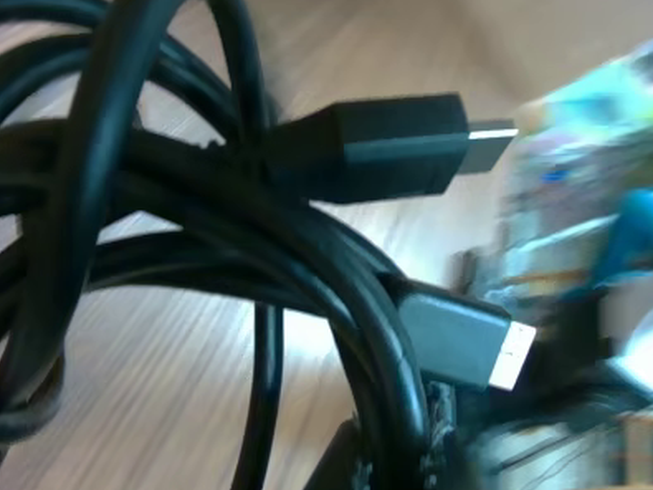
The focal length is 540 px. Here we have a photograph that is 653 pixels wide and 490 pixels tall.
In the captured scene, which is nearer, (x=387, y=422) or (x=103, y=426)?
(x=387, y=422)

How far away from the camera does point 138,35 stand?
0.071 meters

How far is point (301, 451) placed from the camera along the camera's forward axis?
327mm

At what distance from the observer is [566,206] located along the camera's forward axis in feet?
7.892

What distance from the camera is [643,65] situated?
6.882ft

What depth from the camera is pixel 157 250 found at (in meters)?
0.085

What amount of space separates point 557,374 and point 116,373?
0.268 m

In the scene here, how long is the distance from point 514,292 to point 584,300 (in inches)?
7.59

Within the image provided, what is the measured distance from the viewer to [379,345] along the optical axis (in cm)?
8.0

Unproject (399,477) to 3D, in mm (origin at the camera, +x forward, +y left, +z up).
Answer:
(81, -11, -36)

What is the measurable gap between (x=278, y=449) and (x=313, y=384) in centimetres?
4.8

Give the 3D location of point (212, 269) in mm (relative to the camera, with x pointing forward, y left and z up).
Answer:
(87, 17, -4)

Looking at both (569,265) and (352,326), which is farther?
(569,265)

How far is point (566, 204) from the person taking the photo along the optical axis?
240.2 cm

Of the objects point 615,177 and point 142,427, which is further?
point 615,177

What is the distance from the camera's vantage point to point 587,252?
2047mm

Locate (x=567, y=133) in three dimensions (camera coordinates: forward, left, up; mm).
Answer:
(2312, -1089, 506)

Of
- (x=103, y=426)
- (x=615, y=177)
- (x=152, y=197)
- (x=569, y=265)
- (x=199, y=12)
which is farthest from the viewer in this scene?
(x=615, y=177)

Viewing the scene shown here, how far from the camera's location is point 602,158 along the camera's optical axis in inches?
89.42

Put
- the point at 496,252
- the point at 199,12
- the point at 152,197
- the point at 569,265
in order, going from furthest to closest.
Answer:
1. the point at 569,265
2. the point at 496,252
3. the point at 199,12
4. the point at 152,197

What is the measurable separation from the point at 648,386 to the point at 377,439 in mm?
303

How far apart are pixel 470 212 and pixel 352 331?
51.1 centimetres
